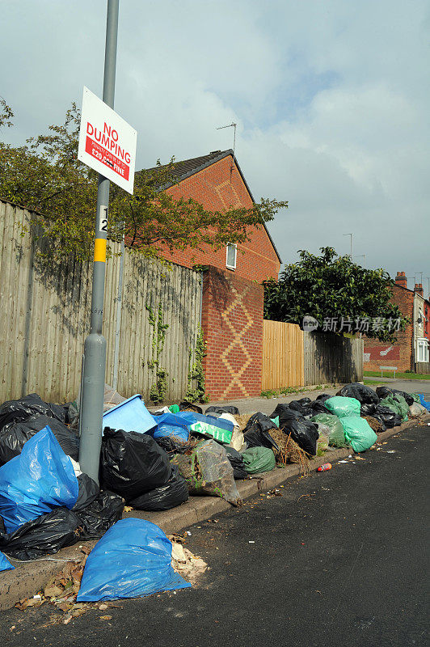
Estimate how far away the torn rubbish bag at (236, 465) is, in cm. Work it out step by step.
Endpoints: (231, 447), (241, 479)
True span: about 37.4 cm
Span in pixels = sqrt((241 - 231)^2 + (479 - 447)^2) = 34 px
Focal length: about 500 px
Distance from the camera = focal length * true span / span in pixels = 500 * 37.4 / 34 = 550.0 cm
